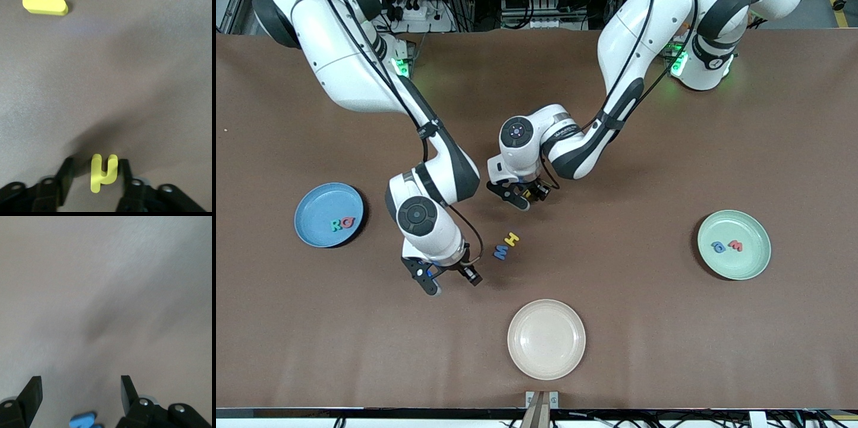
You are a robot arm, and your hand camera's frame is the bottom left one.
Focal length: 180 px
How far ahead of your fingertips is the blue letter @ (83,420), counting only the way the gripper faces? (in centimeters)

Approximately 5 centimeters

